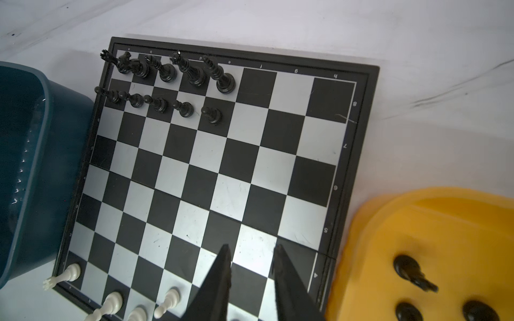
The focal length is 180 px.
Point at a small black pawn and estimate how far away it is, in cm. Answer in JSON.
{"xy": [184, 107], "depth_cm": 19.0}
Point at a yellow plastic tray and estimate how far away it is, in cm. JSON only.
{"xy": [450, 226], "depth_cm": 14.8}
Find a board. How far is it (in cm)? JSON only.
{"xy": [184, 185], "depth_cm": 19.4}
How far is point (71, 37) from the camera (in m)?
0.29
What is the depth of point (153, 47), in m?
0.22
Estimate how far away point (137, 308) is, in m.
0.20
